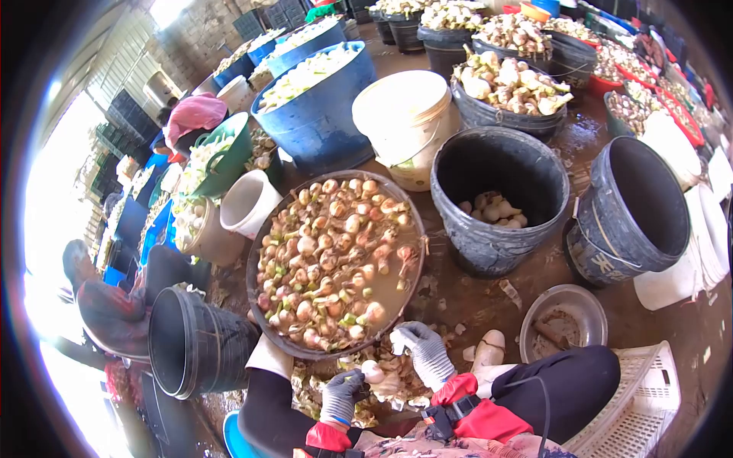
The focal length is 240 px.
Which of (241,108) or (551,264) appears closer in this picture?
(551,264)

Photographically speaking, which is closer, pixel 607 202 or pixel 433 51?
pixel 607 202

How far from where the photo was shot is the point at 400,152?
2.305 feet

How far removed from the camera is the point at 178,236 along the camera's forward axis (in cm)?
76.1

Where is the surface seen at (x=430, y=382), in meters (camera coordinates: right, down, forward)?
(0.076, 0.262, 0.360)

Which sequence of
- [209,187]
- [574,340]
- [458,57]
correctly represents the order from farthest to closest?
[458,57], [209,187], [574,340]

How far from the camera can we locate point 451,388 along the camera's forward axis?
1.063ft

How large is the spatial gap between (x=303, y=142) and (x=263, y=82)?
5.010 feet

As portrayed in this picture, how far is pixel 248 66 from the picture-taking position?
2.064 metres

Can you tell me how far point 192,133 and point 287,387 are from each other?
6.697 ft

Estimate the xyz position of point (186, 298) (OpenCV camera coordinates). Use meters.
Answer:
(-0.596, 0.185, 0.491)

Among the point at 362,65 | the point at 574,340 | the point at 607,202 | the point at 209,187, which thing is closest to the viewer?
the point at 607,202

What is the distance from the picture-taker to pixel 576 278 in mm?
643

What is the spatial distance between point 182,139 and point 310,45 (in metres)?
1.421

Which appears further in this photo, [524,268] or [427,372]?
[524,268]

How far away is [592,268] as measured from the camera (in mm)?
508

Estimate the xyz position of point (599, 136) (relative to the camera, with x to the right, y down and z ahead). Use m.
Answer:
(1.176, -0.554, 0.828)

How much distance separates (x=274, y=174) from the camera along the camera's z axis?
1164 mm

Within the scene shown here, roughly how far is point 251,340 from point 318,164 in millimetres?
768

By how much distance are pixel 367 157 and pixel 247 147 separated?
2.028 feet

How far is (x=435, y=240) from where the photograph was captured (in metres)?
0.876

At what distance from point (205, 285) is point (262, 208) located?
0.731 metres

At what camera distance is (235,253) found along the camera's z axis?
3.257ft
